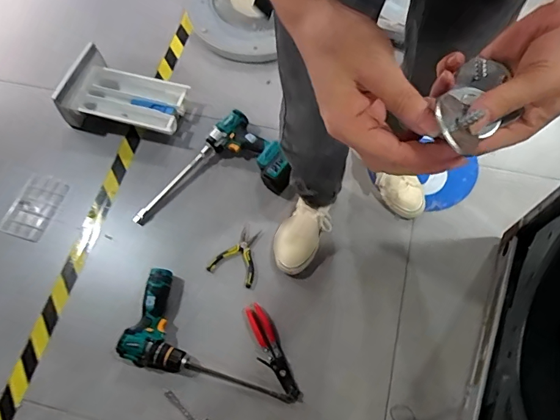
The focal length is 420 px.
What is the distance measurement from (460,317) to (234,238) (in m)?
0.563

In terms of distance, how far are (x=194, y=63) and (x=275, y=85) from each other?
0.839 ft

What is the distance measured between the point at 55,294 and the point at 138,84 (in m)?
0.630

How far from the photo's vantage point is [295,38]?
11.04 inches

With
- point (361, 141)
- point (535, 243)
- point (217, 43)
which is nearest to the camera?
point (361, 141)

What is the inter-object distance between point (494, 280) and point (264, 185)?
1.937 feet

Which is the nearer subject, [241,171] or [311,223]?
[311,223]

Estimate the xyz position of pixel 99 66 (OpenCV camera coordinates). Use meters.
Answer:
(-0.502, -0.400, 1.186)

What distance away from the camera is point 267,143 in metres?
1.081

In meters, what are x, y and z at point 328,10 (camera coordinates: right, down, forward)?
(0.031, -0.128, 0.262)

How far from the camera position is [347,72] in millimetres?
257

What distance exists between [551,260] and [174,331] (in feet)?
2.349

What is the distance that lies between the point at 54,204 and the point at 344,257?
0.731 meters

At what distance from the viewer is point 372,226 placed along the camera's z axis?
102.7cm

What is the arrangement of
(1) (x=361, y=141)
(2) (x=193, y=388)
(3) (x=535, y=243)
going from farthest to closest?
1. (2) (x=193, y=388)
2. (3) (x=535, y=243)
3. (1) (x=361, y=141)

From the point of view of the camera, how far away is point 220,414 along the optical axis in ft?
2.733

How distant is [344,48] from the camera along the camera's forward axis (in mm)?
255

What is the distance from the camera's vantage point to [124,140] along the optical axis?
117.2 cm

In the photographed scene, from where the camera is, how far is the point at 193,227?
1074 millimetres

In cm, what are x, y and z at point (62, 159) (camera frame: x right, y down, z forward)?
(-57.2, -13.4, 113.3)

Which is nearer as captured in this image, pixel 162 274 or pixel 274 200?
pixel 162 274

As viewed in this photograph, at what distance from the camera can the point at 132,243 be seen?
1030 millimetres

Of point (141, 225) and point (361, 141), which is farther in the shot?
point (141, 225)
